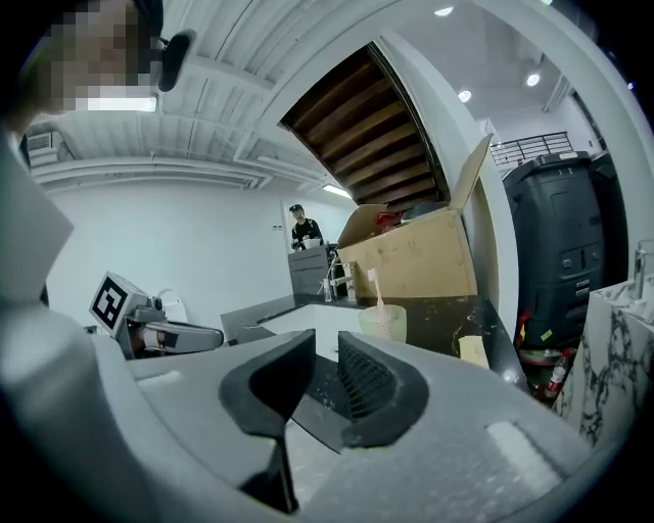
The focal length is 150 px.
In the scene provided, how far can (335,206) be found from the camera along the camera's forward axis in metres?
3.778

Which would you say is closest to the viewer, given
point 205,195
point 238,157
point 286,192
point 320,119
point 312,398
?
point 312,398

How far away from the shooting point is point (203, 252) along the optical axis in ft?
5.991

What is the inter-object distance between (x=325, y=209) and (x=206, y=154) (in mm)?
2562

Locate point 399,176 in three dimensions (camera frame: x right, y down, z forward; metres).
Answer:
(0.960, -1.109, 1.827)

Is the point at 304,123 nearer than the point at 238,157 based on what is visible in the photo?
Yes

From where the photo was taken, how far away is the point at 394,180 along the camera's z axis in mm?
1875

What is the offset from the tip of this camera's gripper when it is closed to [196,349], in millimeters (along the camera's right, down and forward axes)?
(-158, 62, 36)

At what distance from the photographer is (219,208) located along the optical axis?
202.0 centimetres

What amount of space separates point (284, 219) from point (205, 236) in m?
1.379

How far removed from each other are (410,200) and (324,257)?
6.172ft

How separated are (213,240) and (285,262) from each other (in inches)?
48.64

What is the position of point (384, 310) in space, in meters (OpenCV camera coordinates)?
(0.099, 0.090, 0.253)

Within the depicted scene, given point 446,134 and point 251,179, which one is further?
point 251,179

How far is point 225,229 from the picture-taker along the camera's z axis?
206.8 centimetres

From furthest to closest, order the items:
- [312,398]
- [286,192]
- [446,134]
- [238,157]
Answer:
[286,192] > [238,157] > [446,134] > [312,398]

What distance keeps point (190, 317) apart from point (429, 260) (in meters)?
2.558

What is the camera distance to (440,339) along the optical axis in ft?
0.807

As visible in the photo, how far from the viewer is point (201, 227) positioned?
1830 millimetres

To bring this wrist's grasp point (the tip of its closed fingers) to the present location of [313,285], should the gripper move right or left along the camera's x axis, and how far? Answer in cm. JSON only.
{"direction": "left", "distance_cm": 10.8}

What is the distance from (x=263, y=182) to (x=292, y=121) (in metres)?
1.143

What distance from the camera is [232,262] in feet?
6.876

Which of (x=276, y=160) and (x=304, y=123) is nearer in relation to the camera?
(x=304, y=123)

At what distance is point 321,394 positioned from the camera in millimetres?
185

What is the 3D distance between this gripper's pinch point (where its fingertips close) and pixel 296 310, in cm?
62.4

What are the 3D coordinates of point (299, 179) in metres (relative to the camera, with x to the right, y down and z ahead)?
(-0.504, -1.442, 2.603)

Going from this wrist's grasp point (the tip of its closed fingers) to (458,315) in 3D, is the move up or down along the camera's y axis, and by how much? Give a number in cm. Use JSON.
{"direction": "down", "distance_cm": 9.0}
